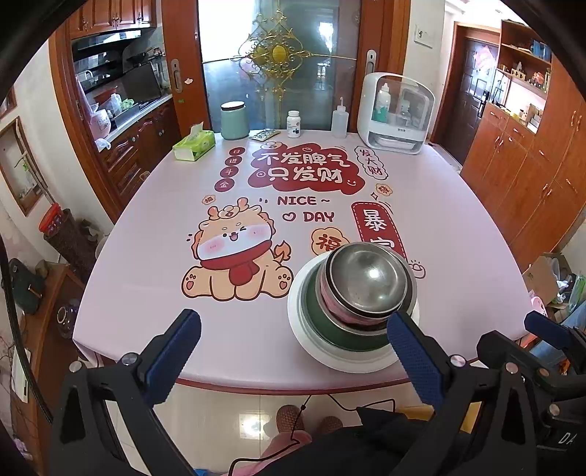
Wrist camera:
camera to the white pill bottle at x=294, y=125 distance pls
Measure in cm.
Roughly 73.5 centimetres from the viewpoint.
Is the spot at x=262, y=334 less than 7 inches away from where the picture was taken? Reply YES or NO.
NO
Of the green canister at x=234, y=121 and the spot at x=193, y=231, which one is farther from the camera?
The green canister at x=234, y=121 is further away.
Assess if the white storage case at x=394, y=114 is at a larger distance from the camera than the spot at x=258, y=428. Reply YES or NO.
NO
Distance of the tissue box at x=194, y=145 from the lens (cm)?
Depth: 64.8 centimetres.
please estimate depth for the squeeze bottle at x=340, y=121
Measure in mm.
It's roughly 737 millimetres from the lens.
